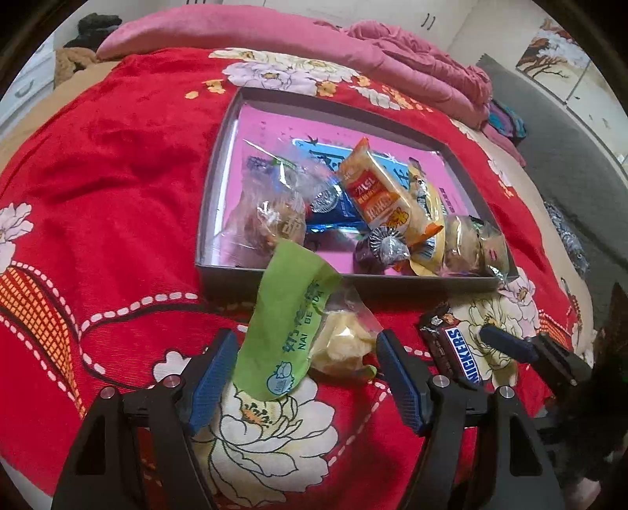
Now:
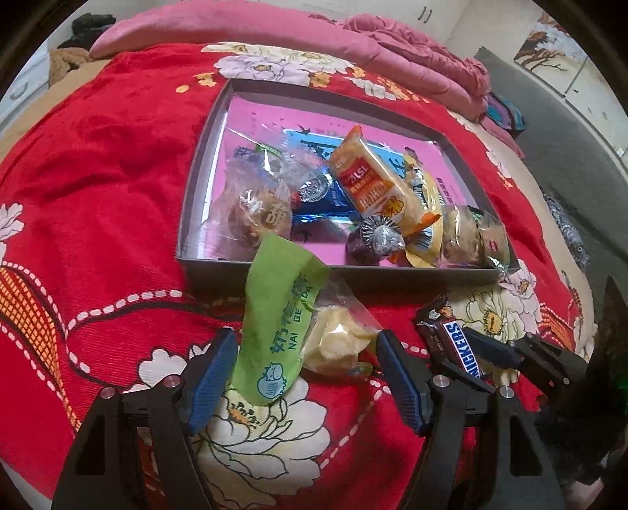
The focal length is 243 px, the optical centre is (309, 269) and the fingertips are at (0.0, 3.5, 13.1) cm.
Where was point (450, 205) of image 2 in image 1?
[452, 215]
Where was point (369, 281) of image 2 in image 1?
[374, 288]
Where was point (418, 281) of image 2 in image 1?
[421, 289]
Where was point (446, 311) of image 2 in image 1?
[448, 317]
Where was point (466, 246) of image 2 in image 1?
[467, 255]
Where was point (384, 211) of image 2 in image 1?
[390, 222]
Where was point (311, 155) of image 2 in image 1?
[321, 166]
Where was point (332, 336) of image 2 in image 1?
[339, 338]
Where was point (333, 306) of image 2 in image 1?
[341, 310]
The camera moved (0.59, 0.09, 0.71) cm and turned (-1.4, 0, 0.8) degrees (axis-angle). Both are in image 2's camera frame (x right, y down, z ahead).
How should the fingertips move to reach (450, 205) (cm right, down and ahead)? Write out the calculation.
Same point in image 1: (452, 215)
Lens distortion: too large to triangulate
Depth by eye ≈ 18.9 cm
Right of the camera ≈ 12.9 cm
Down from the camera ≈ -5.8 cm
Offset = (right, down, depth) − fingertips = (12.9, -5.8, 18.9) − (0.0, 3.5, 13.1) = (12.9, -9.3, 5.8) cm
Between the fingers? no
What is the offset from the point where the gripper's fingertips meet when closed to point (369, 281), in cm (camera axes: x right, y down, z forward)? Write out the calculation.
Same point in image 1: (374, 288)
Lens distortion: small
Without the rotation = (374, 288) rotated by (1.4, 0, -0.8) degrees = (374, 281)
Shift in x = 374 − 369 = 5 px, too small to triangulate
Depth by eye ≈ 13.6 cm
Right of the camera = (x − centre x) × depth ÷ focal length = (369 − 309) × 13.6 ÷ 243 = 3.4 cm
Down from the camera = (y − centre y) × depth ÷ focal length = (281 − 269) × 13.6 ÷ 243 = 0.7 cm
Offset = (right, down, depth) − fingertips = (3.4, 0.7, 13.6) − (0.0, 3.5, 13.1) = (3.4, -2.8, 0.5) cm
Between the fingers? no
